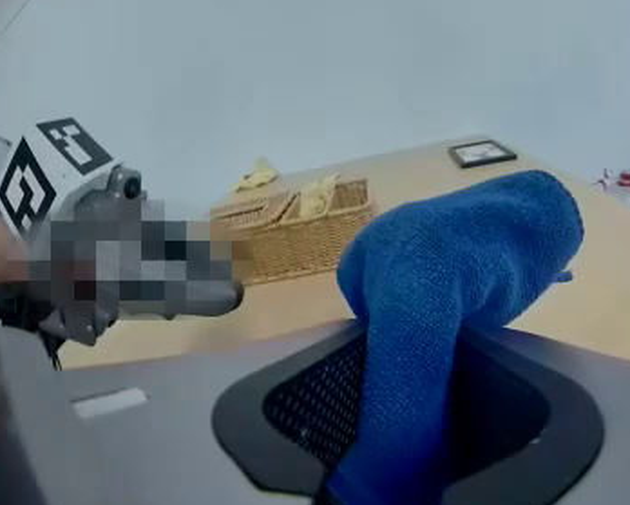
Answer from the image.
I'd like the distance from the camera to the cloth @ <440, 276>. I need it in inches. Around 3.3 in.
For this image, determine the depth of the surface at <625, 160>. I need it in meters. Roughly 0.678 m from the viewpoint.
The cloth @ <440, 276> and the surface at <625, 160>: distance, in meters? I get 1.540 m.
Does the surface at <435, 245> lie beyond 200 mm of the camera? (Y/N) N.
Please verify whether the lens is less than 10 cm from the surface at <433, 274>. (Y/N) Y.
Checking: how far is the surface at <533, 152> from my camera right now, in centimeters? Close to 81.2 cm.
